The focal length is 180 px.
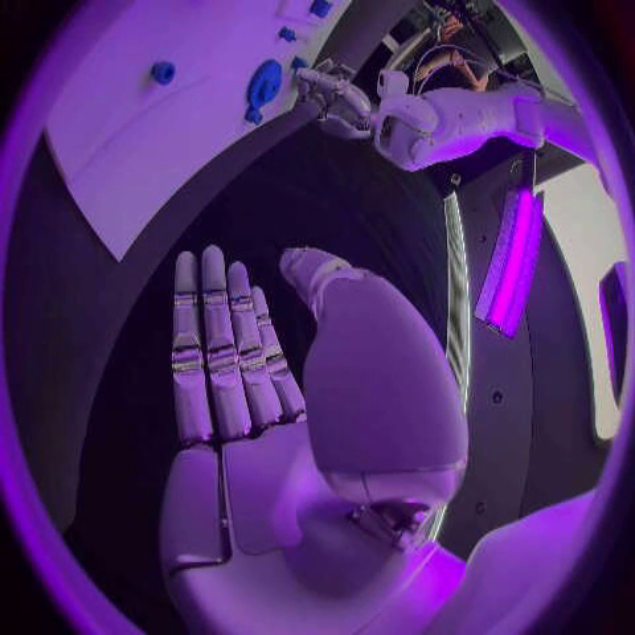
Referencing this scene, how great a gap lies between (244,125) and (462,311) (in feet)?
6.457

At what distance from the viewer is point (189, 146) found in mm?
141

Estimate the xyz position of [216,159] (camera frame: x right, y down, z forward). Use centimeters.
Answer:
(-15.0, -19.8, 21.4)

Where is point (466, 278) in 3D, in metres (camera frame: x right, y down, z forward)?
(1.627, -0.332, 1.463)

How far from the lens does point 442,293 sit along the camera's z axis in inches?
56.31

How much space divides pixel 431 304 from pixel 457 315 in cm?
48.3

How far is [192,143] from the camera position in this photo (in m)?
0.143

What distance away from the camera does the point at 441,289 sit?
55.71 inches

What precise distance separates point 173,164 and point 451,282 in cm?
220.9

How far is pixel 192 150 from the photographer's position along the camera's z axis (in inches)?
5.93

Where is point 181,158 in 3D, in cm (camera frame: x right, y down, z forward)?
(-15.2, -14.9, 14.3)

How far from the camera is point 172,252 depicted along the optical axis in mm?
252

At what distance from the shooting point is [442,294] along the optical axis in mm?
1428

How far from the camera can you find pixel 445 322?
140.1 centimetres

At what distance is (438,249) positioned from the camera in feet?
4.999
